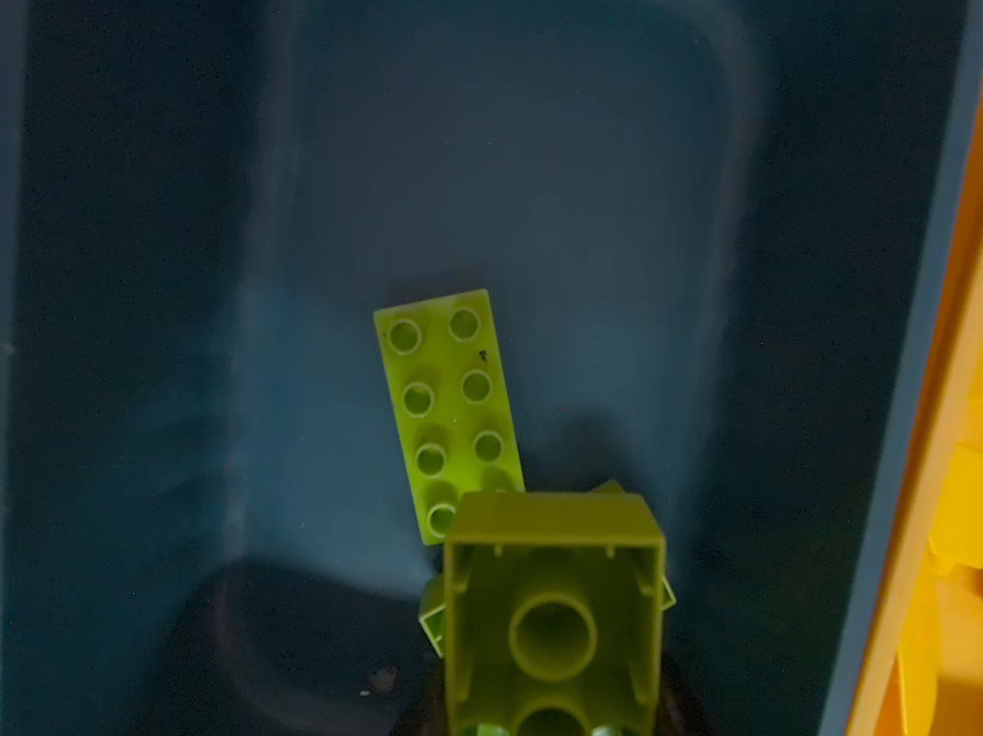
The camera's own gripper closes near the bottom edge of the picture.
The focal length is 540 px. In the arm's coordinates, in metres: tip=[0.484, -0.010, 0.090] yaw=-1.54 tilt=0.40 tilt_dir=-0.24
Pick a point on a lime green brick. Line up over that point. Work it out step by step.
Lime green brick: pixel (553, 647)
Going straight down, the gripper lands at: (535, 698)
Offset right in the image ≈ 0.000 m
Offset up in the image ≈ 0.015 m
Image right, in the arm's axes = (cos(yaw), sin(yaw)) = (cos(-1.54), sin(-1.54)) = (0.031, -1.000)
Image up, in the arm's axes = (-sin(yaw), cos(yaw)) = (1.000, 0.031)
Move = offset right × image right + offset up × image up = 0.000 × (0.031, -1.000) + 0.015 × (1.000, 0.031) = (0.015, 0.000) m
Target = tip + move = (0.484, -0.010) + (0.015, 0.000) = (0.499, -0.010) m
Distance to move = √(0.015² + 0.000²) = 0.015 m
Lined up already (within 0.02 m)? 0.015 < 0.02, so yes
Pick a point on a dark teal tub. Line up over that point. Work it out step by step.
Dark teal tub: pixel (99, 333)
Going straight down, the gripper lands at: (535, 698)
Offset right in the image ≈ -0.082 m
Offset up in the image ≈ 0.060 m
Image right, in the arm's axes = (cos(yaw), sin(yaw)) = (cos(-1.54), sin(-1.54)) = (0.031, -1.000)
Image up, in the arm's axes = (-sin(yaw), cos(yaw)) = (1.000, 0.031)
Move = offset right × image right + offset up × image up = -0.082 × (0.031, -1.000) + 0.060 × (1.000, 0.031) = (0.057, 0.084) m
Target = tip + move = (0.484, -0.010) + (0.057, 0.084) = (0.541, 0.074) m
Distance to move = √(0.057² + 0.084²) = 0.102 m
Lined up already (within 0.02 m)? 0.102 ≥ 0.02, so no
